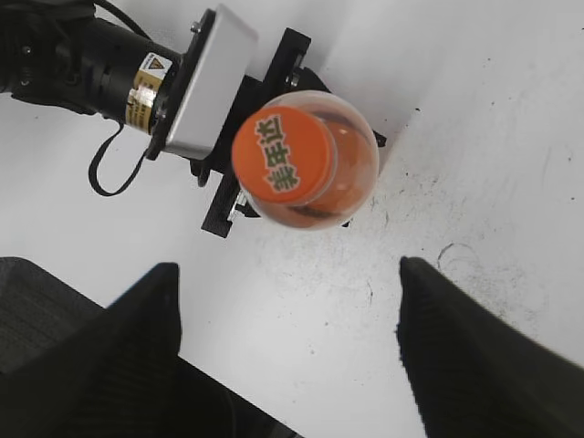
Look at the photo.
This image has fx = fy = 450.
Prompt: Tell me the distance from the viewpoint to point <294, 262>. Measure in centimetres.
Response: 37.7

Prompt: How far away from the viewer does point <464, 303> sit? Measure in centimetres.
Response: 9.3

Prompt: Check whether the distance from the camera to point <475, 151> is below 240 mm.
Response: no

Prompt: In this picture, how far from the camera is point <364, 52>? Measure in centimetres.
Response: 35.8

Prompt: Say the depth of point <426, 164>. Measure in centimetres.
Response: 35.3

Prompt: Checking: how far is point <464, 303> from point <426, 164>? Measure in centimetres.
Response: 27.4

